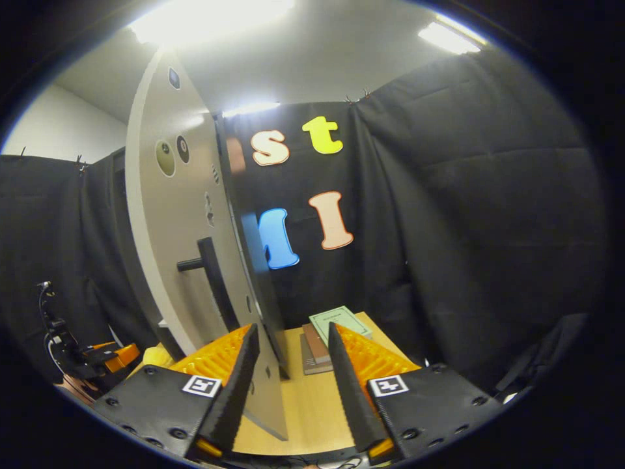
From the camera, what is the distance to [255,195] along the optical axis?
36.81 inches

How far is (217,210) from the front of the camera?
0.335 m

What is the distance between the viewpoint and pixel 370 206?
40.03 inches

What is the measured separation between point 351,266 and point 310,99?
3.889 feet

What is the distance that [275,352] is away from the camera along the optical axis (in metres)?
0.504

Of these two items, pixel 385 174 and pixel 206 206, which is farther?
pixel 385 174

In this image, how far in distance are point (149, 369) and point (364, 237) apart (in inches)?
40.94

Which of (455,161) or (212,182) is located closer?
(212,182)

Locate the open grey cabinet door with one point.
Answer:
[169, 215]

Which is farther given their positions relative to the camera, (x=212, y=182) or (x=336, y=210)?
(x=336, y=210)

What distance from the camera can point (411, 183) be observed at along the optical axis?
857mm

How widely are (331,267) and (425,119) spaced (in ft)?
3.091

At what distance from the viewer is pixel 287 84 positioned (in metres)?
1.029

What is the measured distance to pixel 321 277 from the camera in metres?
1.021

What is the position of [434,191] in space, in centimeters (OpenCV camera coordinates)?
(52.3, -20.6, 76.2)

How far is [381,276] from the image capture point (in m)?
1.011

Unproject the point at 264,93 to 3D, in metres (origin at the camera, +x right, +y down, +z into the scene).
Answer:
(-0.275, -1.024, 1.012)

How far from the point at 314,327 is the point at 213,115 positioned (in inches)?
36.07
